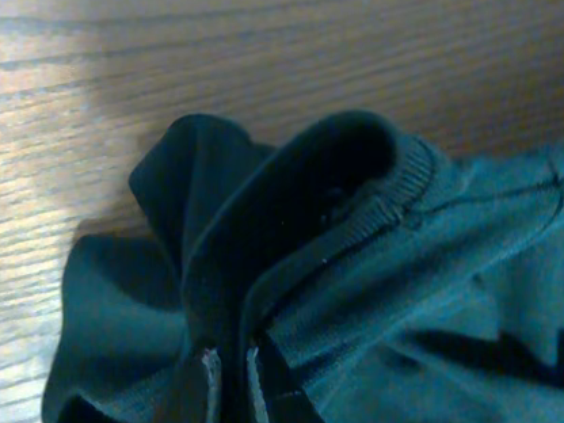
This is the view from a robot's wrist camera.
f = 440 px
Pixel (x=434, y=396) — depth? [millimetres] The camera sees pixel (x=434, y=396) at a depth of 238 mm.
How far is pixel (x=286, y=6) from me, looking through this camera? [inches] Pixel (x=286, y=6) lies at roughly 8.3 in from the camera.
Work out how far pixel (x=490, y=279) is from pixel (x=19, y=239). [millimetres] The vector from pixel (x=490, y=279) to pixel (x=19, y=239) has a length of 239 mm.
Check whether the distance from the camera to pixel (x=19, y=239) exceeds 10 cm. Yes
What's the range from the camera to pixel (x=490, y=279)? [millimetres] From the viewpoint of this photo, pixel (x=490, y=279) is 242 mm away.
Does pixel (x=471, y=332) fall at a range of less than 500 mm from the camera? Yes
